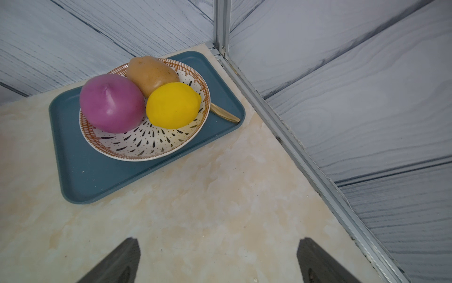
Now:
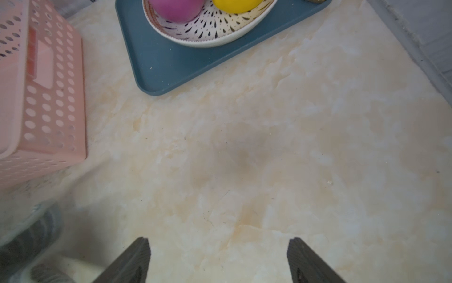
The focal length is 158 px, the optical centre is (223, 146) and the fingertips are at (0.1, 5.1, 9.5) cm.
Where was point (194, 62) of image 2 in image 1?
[132, 167]
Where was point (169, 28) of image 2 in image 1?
[106, 138]
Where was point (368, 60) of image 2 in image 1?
[271, 166]
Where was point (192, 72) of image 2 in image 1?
[130, 177]
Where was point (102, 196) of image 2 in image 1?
out of view
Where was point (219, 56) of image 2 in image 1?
[157, 162]
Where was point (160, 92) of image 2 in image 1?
[91, 200]
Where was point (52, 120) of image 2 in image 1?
out of view
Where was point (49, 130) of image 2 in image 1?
out of view
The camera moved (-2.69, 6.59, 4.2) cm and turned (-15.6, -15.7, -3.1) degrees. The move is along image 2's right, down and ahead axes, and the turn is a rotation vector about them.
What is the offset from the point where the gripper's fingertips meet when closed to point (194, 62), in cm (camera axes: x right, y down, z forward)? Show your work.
In image 1: (132, 167)
Lens distortion: small, but non-square pixels can throw off triangulation
Depth ≈ 23.0 cm
Right of the camera ≈ -4.3 cm
Down from the camera ≈ -11.3 cm
From the fingertips = (right, down, depth) - fingertips = (-4.3, -11.3, 23.0) - (0.1, 5.1, 9.5) = (-4.4, -16.4, 13.5) cm
Between the fingers? no
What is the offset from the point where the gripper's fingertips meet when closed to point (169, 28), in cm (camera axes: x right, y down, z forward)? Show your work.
In image 1: (106, 138)
Lens distortion: small, but non-square pixels can throw off triangulation
Depth ≈ 22.2 cm
Right of the camera ≈ -7.6 cm
Down from the camera ≈ -15.4 cm
From the fingertips = (right, down, depth) - fingertips = (-7.6, -15.4, 22.2) - (0.1, 5.1, 9.5) = (-7.7, -20.5, 12.7) cm
Between the fingers? no
